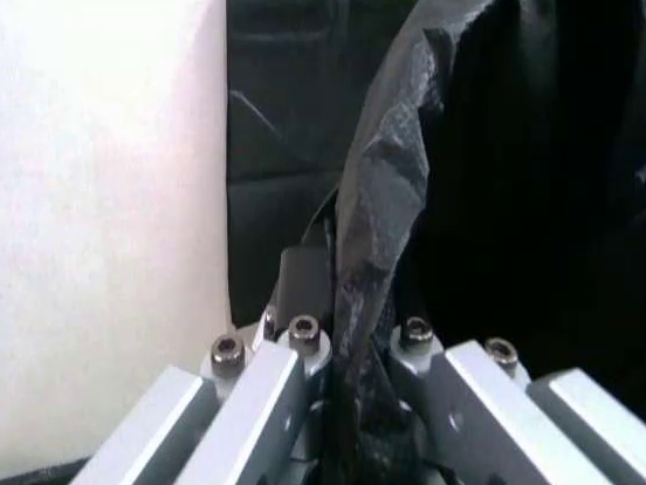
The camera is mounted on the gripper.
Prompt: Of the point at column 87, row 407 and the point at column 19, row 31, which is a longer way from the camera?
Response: The point at column 87, row 407

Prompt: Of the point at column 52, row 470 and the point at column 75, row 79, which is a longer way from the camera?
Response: The point at column 52, row 470

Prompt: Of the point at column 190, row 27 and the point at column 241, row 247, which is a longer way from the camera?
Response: The point at column 241, row 247

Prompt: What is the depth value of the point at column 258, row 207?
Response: ~35.5 cm

